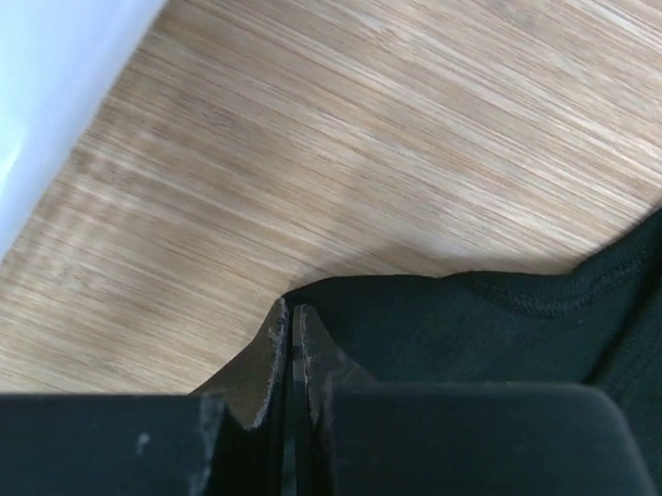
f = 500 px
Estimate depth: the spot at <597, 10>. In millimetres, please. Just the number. 146
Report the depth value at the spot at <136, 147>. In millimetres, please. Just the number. 141
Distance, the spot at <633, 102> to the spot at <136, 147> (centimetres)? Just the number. 14.9
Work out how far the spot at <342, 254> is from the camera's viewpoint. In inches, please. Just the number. 6.1
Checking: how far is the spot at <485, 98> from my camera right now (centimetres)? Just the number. 14.8
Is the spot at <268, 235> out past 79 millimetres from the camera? yes
